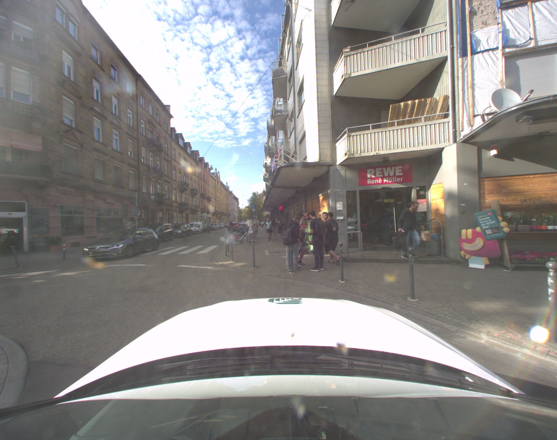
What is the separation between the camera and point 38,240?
12.7 metres

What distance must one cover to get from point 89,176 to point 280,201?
1619 centimetres

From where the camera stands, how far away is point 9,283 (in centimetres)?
593

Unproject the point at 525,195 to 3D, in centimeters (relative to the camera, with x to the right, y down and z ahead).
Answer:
(659, -63, 566)

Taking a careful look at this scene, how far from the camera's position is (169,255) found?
10443mm

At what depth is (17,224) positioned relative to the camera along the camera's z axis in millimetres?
15998

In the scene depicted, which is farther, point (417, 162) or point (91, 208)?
point (91, 208)

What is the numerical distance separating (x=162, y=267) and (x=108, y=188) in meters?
17.0

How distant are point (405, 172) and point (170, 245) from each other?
54.2ft

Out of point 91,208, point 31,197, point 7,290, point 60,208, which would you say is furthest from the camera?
point 91,208

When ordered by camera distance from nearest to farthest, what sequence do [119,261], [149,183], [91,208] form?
[119,261], [91,208], [149,183]

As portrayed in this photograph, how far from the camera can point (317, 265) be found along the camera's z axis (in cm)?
617

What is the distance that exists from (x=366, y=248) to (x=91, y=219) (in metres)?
20.8

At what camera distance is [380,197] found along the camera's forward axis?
1257 cm

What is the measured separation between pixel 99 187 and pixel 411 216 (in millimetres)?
22936

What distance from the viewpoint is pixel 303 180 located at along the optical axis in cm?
1067

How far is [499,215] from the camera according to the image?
5570 mm

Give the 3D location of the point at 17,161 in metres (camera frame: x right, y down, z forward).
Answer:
(-15.38, -3.25, 12.08)

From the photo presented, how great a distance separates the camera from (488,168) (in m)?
5.87

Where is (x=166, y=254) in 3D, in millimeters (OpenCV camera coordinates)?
(-6157, 1850, 11094)

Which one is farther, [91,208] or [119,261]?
[91,208]

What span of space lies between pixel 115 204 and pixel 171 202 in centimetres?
1328

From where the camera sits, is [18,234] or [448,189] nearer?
[448,189]
